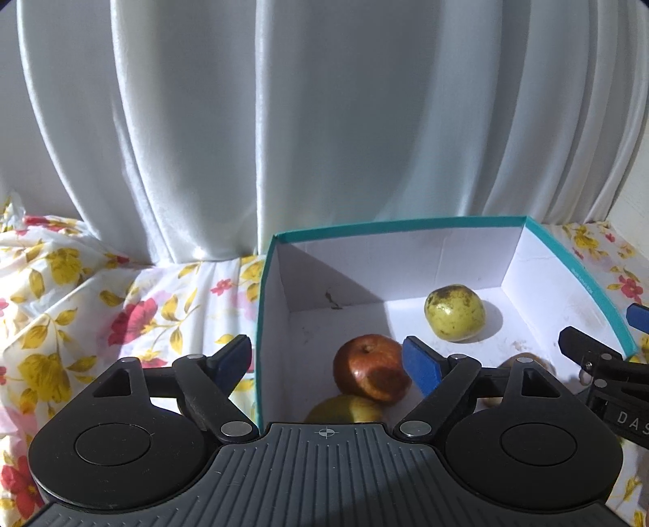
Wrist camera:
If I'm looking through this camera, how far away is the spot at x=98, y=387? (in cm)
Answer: About 6.7 centimetres from the camera.
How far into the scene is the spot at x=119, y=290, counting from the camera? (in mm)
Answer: I'd estimate 364 millimetres.
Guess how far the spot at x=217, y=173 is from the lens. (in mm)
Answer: About 332 millimetres from the camera.
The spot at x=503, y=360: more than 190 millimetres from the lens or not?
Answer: yes
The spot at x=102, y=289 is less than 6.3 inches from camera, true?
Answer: no
